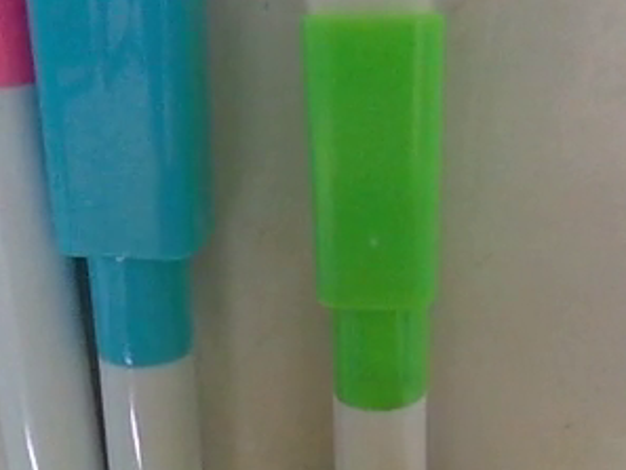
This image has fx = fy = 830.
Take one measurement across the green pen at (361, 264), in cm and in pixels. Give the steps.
True size ≈ 1.0 cm
Opposite edges: (317, 264), (437, 264)
Size in pixels = 437 - 317 = 120 px
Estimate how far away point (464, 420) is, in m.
0.09
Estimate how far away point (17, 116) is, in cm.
7.0
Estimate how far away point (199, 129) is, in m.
0.07
